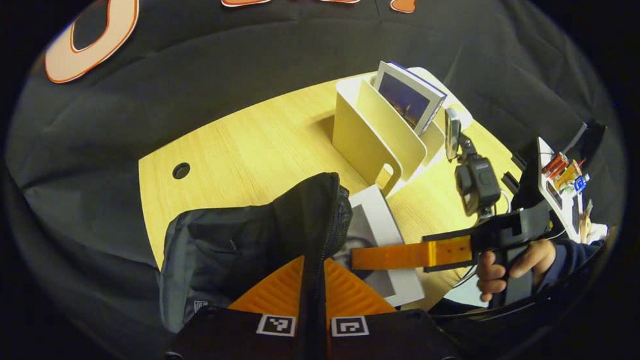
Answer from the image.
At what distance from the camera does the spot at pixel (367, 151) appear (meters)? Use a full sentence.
The depth of the spot at pixel (367, 151) is 0.412 meters.

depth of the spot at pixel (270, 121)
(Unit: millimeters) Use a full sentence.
The range from the camera to the spot at pixel (270, 121) is 570 millimeters.

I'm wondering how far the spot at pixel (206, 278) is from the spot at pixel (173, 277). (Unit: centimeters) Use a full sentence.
A straight line from the spot at pixel (173, 277) to the spot at pixel (206, 278) would be 6.6 centimeters long.

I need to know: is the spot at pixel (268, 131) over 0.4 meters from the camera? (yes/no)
yes

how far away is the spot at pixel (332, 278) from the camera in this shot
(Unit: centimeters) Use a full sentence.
The range from the camera to the spot at pixel (332, 278) is 10.9 centimeters.

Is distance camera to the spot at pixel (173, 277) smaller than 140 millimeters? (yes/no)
no

